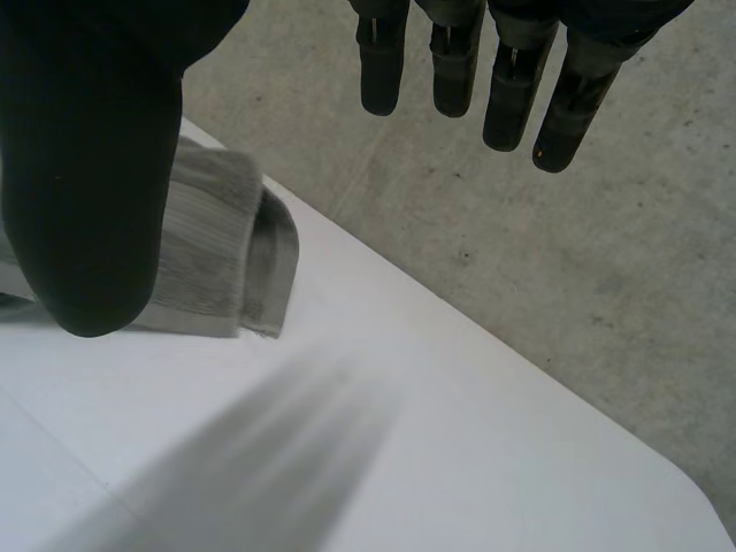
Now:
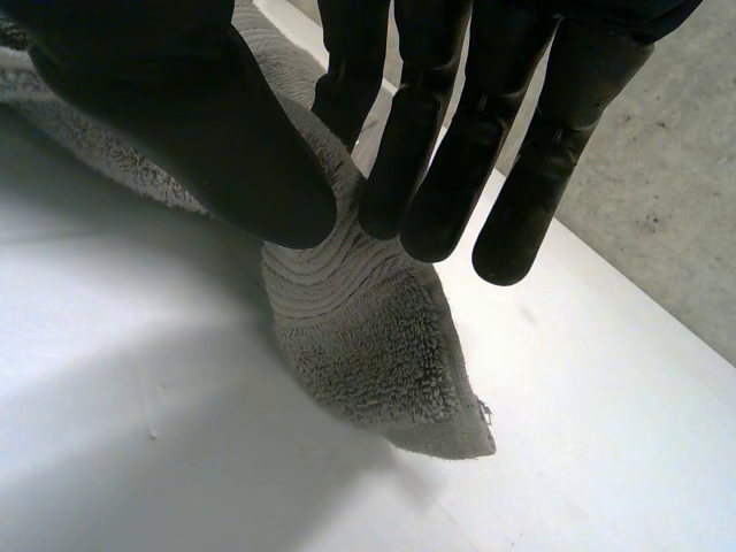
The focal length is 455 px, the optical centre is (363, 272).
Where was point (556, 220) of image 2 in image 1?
[386, 261]
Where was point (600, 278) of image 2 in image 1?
[426, 314]
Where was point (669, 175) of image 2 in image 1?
[470, 216]
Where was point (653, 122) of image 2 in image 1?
[451, 173]
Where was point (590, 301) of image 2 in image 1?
[414, 341]
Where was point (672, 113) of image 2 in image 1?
[463, 165]
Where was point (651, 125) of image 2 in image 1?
[450, 176]
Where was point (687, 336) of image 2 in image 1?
[502, 351]
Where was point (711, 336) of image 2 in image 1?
[521, 347]
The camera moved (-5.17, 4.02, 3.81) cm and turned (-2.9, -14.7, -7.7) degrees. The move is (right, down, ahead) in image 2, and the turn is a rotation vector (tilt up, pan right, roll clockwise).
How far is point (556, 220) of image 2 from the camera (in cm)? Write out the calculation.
Same point in image 1: (386, 261)
Lens distortion: small
Corrected for the turn = (386, 261) rotated by (2.9, 14.7, 7.7) degrees = (510, 248)
Shift in x = 510 - 556 = -46 px
Pixels from centre = 510 - 363 = 147 px
Depth = (focal length * move right - pixels from centre * move ahead) / shift = (455 * (-5.17) - 147 * 3.81) / (-46) = (-2352.35 - 560.07) / (-46) = -2912.42 / (-46) = 63.3 cm
